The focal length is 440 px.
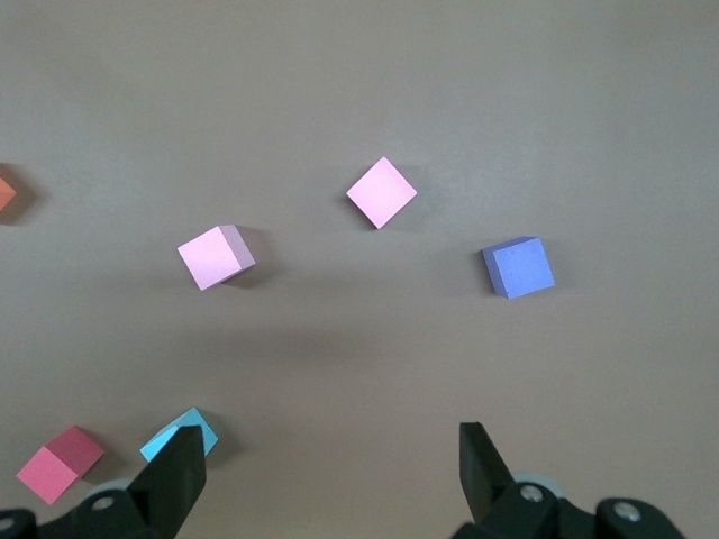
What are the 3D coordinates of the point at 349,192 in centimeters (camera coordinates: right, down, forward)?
(-1.5, -9.3, 51.4)

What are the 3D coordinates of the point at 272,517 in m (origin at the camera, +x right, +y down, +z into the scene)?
(-0.131, 0.359, 0.629)

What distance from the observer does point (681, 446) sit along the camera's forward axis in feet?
1.930

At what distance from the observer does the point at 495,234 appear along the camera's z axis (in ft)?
1.855

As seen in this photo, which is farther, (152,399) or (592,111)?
(152,399)

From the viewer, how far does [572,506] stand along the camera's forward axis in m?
0.105

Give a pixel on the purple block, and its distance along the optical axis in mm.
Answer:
[519, 266], 512 mm

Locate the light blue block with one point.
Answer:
(196, 419)

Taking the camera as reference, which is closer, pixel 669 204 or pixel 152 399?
pixel 669 204

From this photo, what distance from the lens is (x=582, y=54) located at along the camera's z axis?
53.4 centimetres

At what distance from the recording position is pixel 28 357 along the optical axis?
61.5 cm

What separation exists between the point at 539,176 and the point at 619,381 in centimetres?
29.6

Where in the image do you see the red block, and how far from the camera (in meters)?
(58, 463), 0.562 meters

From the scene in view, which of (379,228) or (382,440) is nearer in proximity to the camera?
(379,228)

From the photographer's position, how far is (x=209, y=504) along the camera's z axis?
63.1cm

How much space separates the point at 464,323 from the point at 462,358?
48 mm

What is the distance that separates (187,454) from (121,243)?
0.540m

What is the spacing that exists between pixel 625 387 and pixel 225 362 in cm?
54.7

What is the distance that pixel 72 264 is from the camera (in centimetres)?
59.6

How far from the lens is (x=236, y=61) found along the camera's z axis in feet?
1.815
